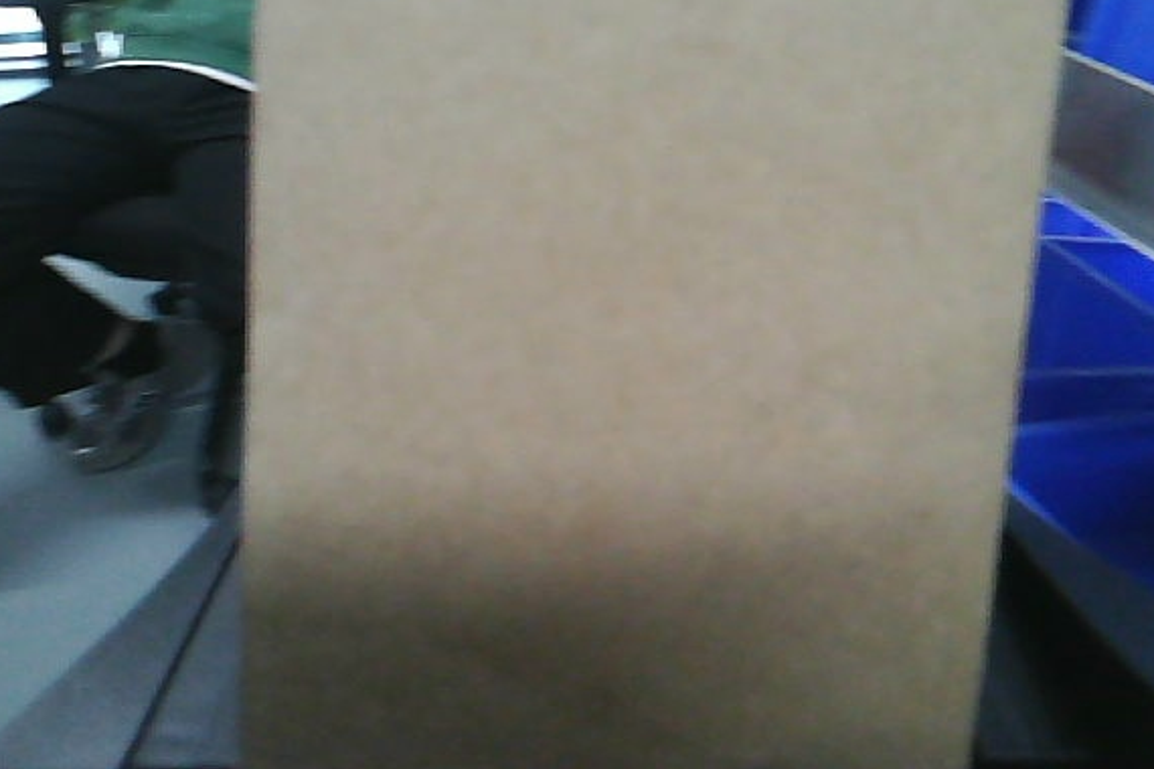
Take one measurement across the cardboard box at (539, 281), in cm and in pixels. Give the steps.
Real size ≈ 5.4 cm
Opposite edges: (251, 274), (1026, 295)
Size in the image = √((1026 − 251)² + (295 − 274)²) = 775 px
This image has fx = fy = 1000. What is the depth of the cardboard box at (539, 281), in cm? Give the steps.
Distance = focal length × real size ÷ size in the image = 1000 × 5.4 ÷ 775 = 7.0 cm
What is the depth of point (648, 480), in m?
0.071
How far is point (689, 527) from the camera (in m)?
0.072
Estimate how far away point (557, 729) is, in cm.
7.3
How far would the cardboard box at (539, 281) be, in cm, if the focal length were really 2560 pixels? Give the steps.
Distance = focal length × real size ÷ size in the image = 2560 × 5.4 ÷ 775 = 17.8 cm
